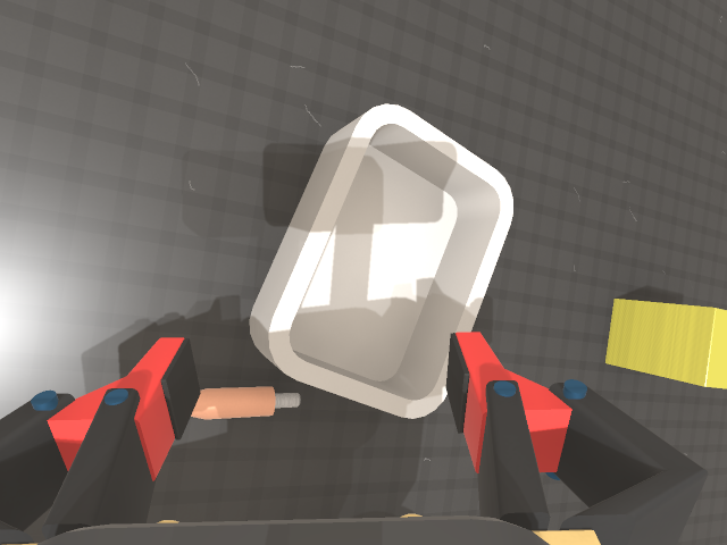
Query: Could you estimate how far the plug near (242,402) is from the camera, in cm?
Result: 17 cm
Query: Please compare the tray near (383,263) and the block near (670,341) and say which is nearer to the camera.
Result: the tray
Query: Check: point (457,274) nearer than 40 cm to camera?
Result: yes
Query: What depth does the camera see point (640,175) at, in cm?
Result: 27 cm
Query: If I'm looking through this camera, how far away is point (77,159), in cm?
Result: 15 cm
